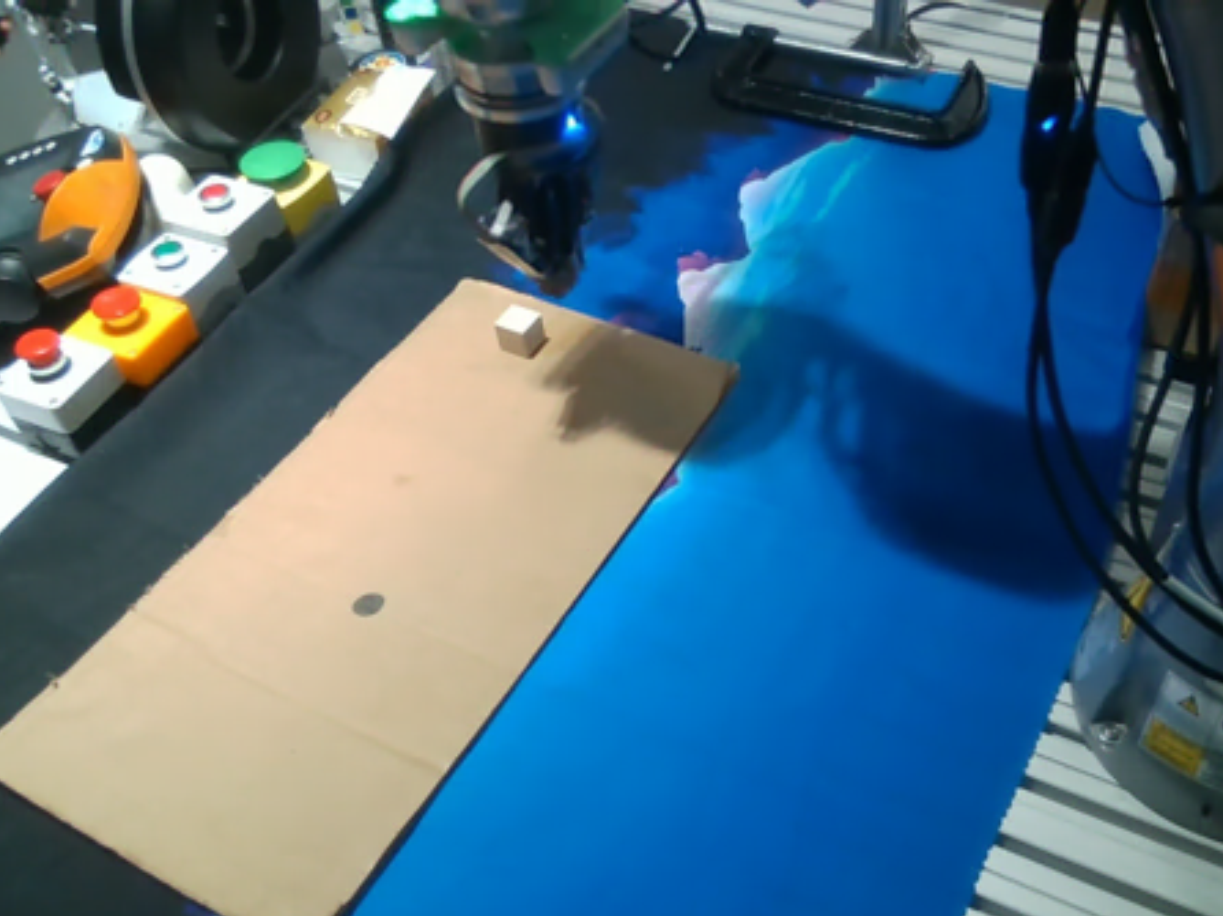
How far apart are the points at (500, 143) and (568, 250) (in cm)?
12.8
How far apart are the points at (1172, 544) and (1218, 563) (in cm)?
3.4
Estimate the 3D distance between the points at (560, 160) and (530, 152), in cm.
2.4
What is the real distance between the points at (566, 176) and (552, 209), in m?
0.028
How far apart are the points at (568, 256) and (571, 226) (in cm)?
2.8
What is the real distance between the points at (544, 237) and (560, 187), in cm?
3.8
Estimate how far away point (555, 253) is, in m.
0.961
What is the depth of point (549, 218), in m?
0.929
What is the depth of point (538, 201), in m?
0.919
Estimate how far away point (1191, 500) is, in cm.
70.9
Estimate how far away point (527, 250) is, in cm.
92.8
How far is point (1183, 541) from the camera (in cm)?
70.4
